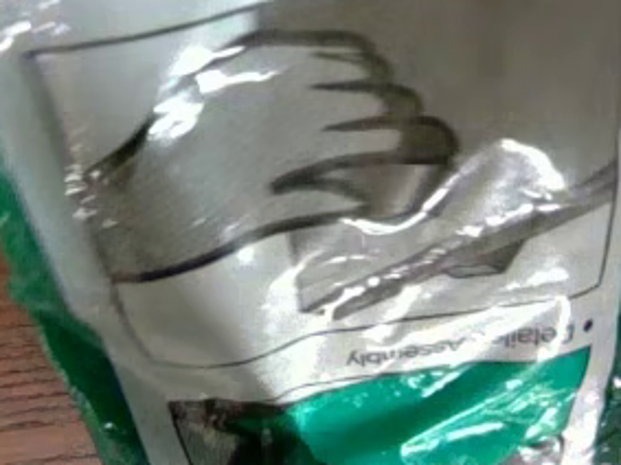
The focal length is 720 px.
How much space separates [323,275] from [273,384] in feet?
0.052

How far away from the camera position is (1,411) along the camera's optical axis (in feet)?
0.259

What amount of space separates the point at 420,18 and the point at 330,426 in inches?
1.99

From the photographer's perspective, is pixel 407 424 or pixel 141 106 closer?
pixel 141 106

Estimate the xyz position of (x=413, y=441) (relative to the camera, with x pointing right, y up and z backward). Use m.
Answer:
(0.013, -0.027, -0.094)

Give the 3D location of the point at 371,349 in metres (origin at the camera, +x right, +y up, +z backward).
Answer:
(0.007, -0.014, -0.083)

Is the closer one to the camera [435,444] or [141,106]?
[141,106]

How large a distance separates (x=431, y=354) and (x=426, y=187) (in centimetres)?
2.3

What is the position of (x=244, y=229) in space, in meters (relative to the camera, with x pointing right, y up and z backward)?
(-0.007, 0.000, -0.071)

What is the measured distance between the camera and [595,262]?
0.284ft

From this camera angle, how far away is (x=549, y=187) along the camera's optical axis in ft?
0.258

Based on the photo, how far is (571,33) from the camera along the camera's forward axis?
0.234 ft

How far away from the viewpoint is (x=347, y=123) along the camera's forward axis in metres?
0.068

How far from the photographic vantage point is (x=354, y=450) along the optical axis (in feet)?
0.303

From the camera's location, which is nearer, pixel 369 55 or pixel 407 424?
pixel 369 55

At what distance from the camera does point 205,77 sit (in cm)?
6.3

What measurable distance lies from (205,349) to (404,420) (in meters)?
0.029

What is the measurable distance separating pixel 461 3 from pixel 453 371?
4.5 centimetres

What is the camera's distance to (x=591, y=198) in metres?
0.082

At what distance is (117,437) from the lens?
3.31 inches
